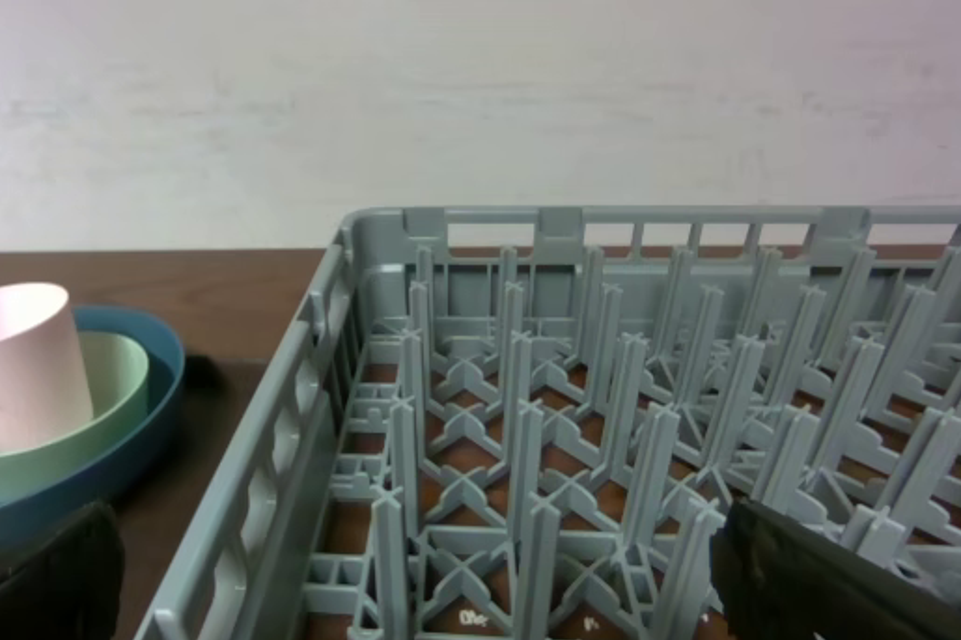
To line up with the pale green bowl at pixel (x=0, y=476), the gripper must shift left.
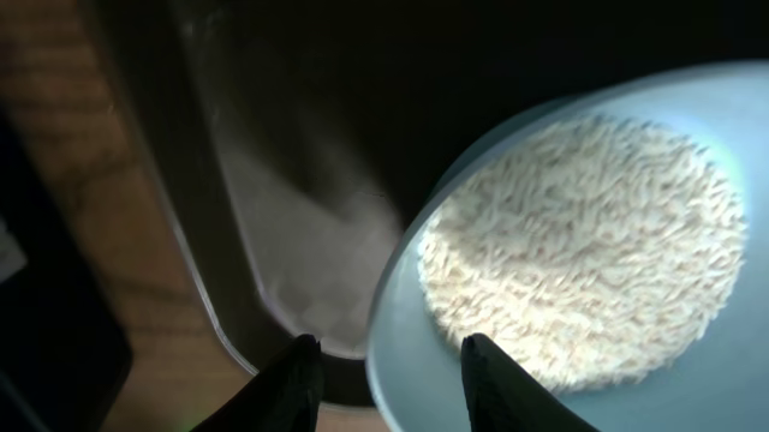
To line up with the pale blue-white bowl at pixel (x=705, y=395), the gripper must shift right.
